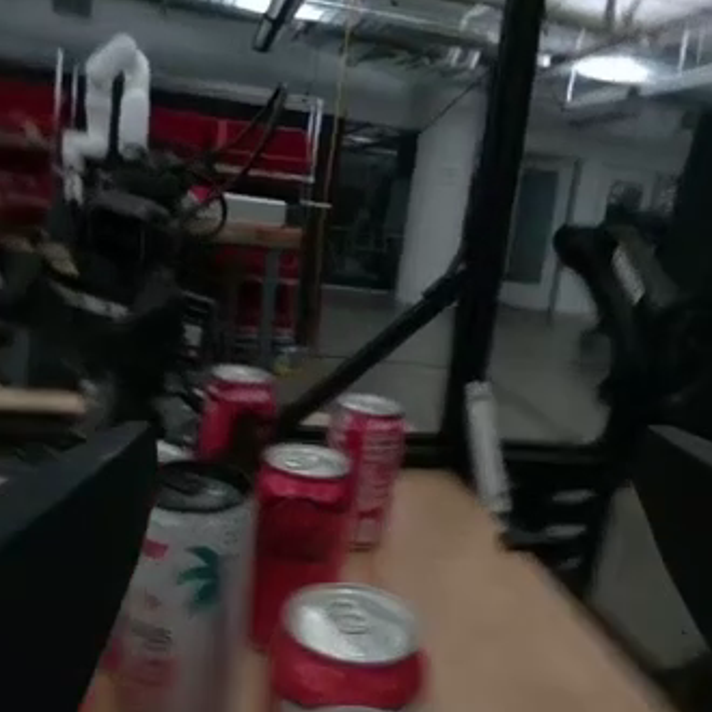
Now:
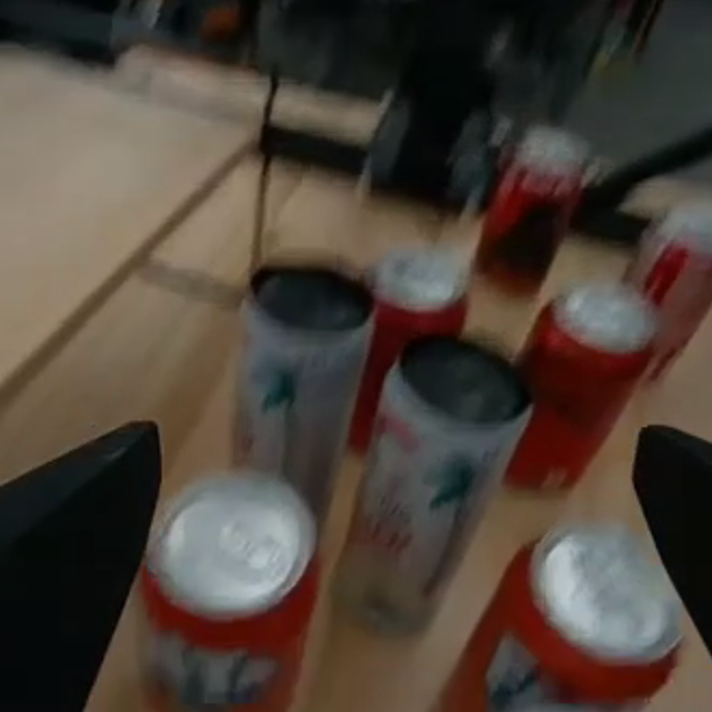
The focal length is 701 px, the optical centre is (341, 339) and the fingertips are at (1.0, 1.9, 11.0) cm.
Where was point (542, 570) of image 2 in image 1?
[297, 625]
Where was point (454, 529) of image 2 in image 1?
[217, 650]
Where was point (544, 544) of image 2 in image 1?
[292, 605]
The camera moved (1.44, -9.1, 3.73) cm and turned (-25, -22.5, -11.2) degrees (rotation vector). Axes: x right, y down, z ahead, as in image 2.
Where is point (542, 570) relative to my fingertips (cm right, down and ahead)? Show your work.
Match in image 1: (297, 625)
Lens distortion: small
Without the rotation = (297, 625) rotated by (25, 22.5, 11.2) degrees = (552, 322)
Parallax in y = 322 - 570 = -248 px
Pixels from centre = 322 - 339 = -17 px
Depth = (focal length * move down - pixels from centre * move ahead) / parallax = (701 * (-9.1) - (-17) * 3.73) / (-248) = (-6379.1 - (-63.41)) / (-248) = -6315.69 / (-248) = 25.5 cm
Right of the camera = (x - centre x) * depth / focal length = (542 - 341) * 25.5 / 701 = 7.3 cm
Down from the camera = (y - centre y) * depth / focal length = (570 - 339) * 25.5 / 701 = 8.4 cm
Offset = (right, down, depth) - fingertips = (7.3, 8.4, 25.5) - (1.0, 1.9, 11.0) = (6.3, 6.5, 14.5) cm
Is that point where the fingertips would close? no
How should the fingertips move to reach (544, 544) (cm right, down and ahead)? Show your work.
Match in image 1: (292, 605)
Lens distortion: small
Without the rotation = (292, 605) rotated by (25, 22.5, 11.2) degrees = (552, 303)
Parallax in y = 303 - 544 = -241 px
Pixels from centre = 303 - 339 = -36 px
Depth = (focal length * move down - pixels from centre * move ahead) / parallax = (701 * (-9.1) - (-36) * 3.73) / (-241) = (-6379.1 - (-134.28)) / (-241) = -6244.82 / (-241) = 25.9 cm
Right of the camera = (x - centre x) * depth / focal length = (544 - 341) * 25.9 / 701 = 7.5 cm
Down from the camera = (y - centre y) * depth / focal length = (544 - 339) * 25.9 / 701 = 7.6 cm
Offset = (right, down, depth) - fingertips = (7.5, 7.6, 25.9) - (1.0, 1.9, 11.0) = (6.5, 5.7, 14.9) cm
Is that point where the fingertips would close? no
